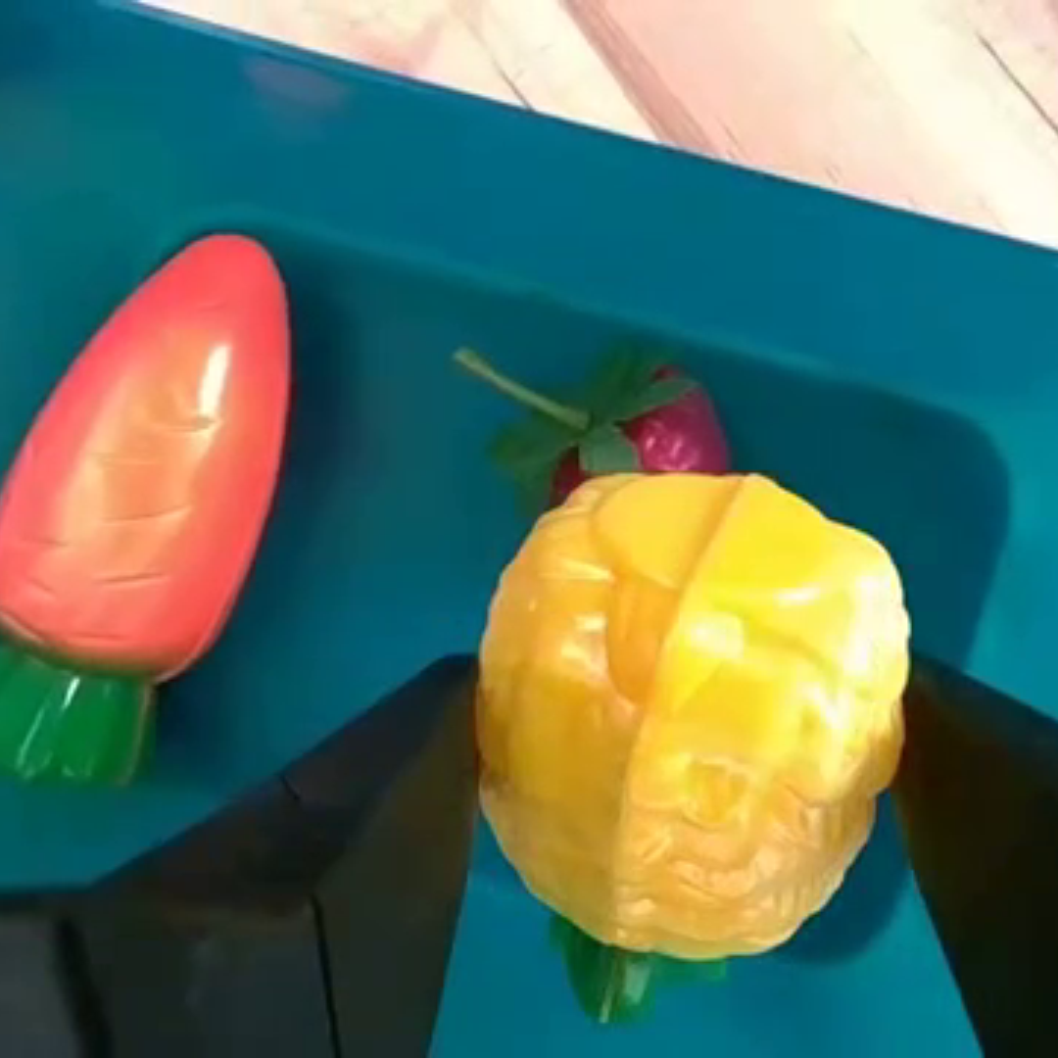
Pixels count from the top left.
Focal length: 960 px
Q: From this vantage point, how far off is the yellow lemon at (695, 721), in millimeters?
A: 87 mm
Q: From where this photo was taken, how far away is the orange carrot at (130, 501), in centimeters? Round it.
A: 14 cm
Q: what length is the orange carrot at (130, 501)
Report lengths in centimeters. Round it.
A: 9 cm
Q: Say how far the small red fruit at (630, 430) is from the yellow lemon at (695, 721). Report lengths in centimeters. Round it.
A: 6 cm
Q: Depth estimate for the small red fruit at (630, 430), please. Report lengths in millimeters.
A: 139 mm
